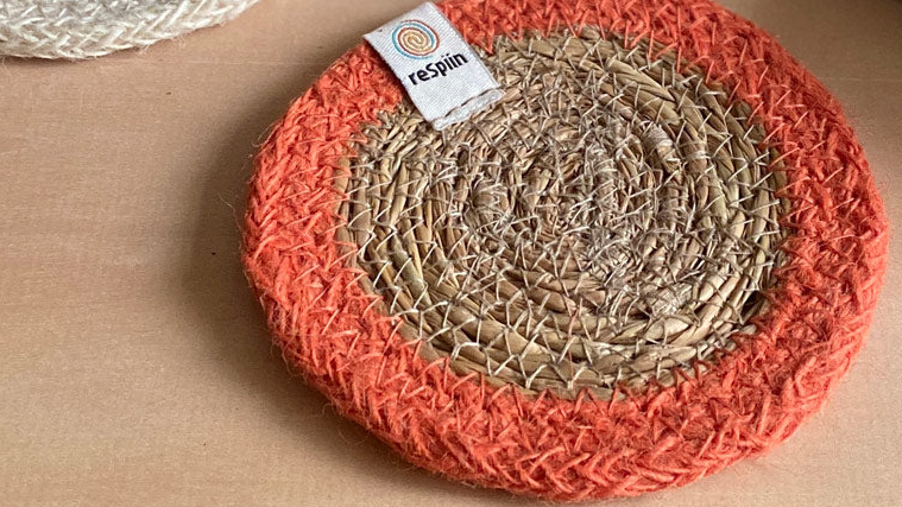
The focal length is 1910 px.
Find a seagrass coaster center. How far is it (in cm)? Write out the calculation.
Position in the image: (572, 220)
Edges: (340, 234), (786, 206)
Apparent span = sqrt((786 - 340)^2 + (234 - 206)^2) = 447 px
Real span: about 7.6 cm
Distance = focal length * real span / apparent span = 1910 * 7.6 / 447 = 32.5 cm
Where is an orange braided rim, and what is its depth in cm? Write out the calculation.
Position in the image: (548, 418)
Edges: (253, 285), (885, 242)
Apparent span = sqrt((885 - 253)^2 + (285 - 242)^2) = 633 px
Real span: about 10.5 cm
Distance = focal length * real span / apparent span = 1910 * 10.5 / 633 = 31.7 cm
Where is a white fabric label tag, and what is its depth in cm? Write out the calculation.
Position in the image: (435, 65)
Edges: (392, 21), (478, 111)
Apparent span = sqrt((478 - 392)^2 + (111 - 21)^2) = 124 px
Real span: about 2.2 cm
Distance = focal length * real span / apparent span = 1910 * 2.2 / 124 = 33.9 cm
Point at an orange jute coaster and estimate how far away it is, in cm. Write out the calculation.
Position in the image: (572, 242)
Edges: (248, 261), (885, 223)
Apparent span = sqrt((885 - 248)^2 + (261 - 223)^2) = 638 px
Real span: about 10.8 cm
Distance = focal length * real span / apparent span = 1910 * 10.8 / 638 = 32.3 cm
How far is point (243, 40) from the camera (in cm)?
36.0
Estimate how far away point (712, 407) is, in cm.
30.9
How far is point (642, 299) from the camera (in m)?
0.318
